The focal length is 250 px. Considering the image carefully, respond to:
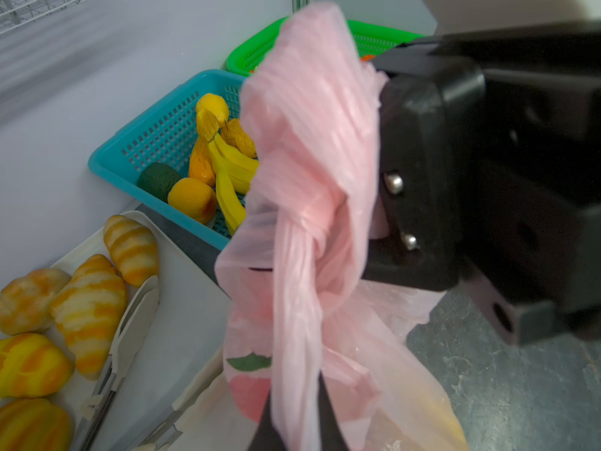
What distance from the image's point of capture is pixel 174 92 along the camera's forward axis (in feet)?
1.353

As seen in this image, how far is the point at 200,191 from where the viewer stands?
1.169ft

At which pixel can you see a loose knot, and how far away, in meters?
(311,218), 0.062 meters

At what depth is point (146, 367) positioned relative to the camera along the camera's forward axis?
0.292 m

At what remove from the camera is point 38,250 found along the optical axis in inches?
14.11

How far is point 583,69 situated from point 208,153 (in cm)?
43.4

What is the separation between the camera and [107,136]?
0.378 meters

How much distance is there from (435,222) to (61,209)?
0.489 m

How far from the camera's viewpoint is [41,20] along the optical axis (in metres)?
0.278

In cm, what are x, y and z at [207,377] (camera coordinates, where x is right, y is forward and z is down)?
(-9.7, 26.2, 14.7)

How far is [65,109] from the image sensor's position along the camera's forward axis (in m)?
0.324

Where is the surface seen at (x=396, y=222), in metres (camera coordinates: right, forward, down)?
(0.030, 0.082, -0.001)

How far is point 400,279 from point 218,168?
1.193 feet

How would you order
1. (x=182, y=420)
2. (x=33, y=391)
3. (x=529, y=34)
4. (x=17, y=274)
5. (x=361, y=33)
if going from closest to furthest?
(x=529, y=34)
(x=182, y=420)
(x=33, y=391)
(x=17, y=274)
(x=361, y=33)

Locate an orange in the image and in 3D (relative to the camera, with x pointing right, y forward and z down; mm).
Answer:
[192, 199], at (-151, 348, -35)

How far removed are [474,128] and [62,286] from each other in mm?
446

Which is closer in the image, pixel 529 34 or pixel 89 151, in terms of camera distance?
pixel 529 34

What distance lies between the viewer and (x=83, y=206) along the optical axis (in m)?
0.386
